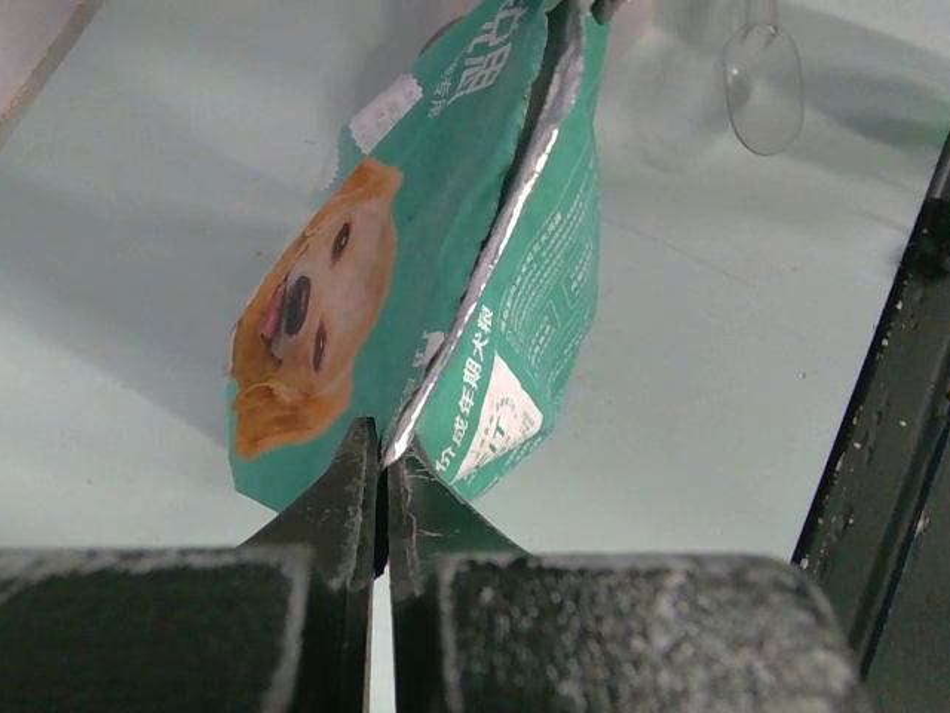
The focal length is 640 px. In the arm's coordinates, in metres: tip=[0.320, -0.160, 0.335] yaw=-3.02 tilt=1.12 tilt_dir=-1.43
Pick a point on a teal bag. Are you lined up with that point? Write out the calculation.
Teal bag: at (356, 326)
Where the gripper would land if it went straight down: (414, 487)
Offset right in the image ≈ -0.010 m
Offset up in the image ≈ 0.035 m
Image right, in the arm's axes = (cos(yaw), sin(yaw)) = (cos(-3.02), sin(-3.02)) = (-0.993, -0.121)
Image up, in the arm's axes = (-sin(yaw), cos(yaw)) = (0.121, -0.993)
Move = offset right * image right + offset up * image up = -0.010 * (-0.993, -0.121) + 0.035 * (0.121, -0.993) = (0.014, -0.034) m
New position = tip + move = (0.320, -0.160) + (0.014, -0.034) = (0.334, -0.194) m
Length of the move = sqrt(0.014^2 + (-0.034)^2) = 0.037 m
Lined up (within 0.02 m)? 0.037 >= 0.02, so no
